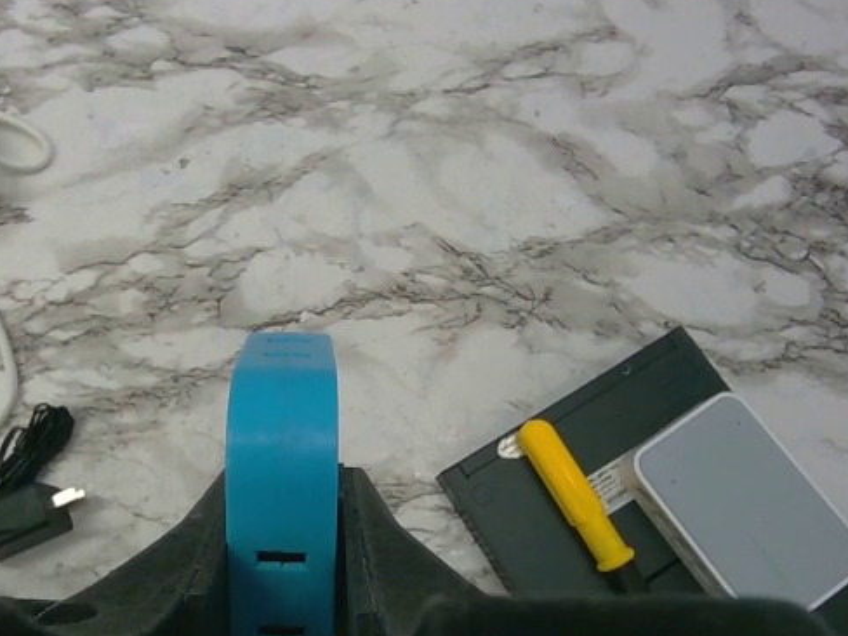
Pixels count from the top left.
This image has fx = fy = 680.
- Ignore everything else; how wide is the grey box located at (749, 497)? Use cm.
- ~7.3 centimeters.
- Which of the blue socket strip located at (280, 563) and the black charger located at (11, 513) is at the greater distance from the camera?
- The black charger.
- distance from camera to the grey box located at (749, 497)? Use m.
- ~0.329 meters.
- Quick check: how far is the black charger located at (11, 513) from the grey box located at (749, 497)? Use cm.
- ~37.3 centimeters.
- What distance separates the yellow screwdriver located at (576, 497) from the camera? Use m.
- ~0.339 meters.
